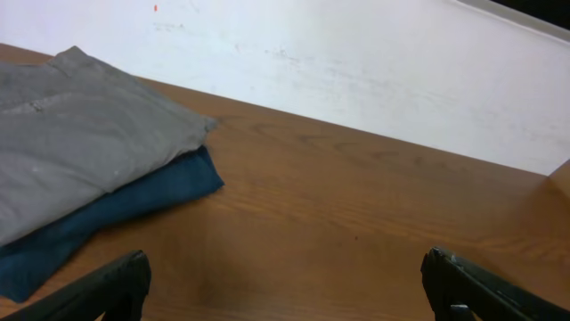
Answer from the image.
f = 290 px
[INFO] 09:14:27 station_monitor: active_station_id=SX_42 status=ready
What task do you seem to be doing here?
I seem to be handling or folding cloth items on a wooden table.
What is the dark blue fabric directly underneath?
The grey fabric
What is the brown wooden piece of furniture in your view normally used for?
It is a table, normally used for putting things on or working at.
How much further along its pointing direction must the tool tip go to reach the level of the spot located at (x=81, y=144)?
21.8 cm.
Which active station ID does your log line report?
The log line reports the active station ID as SX_42.
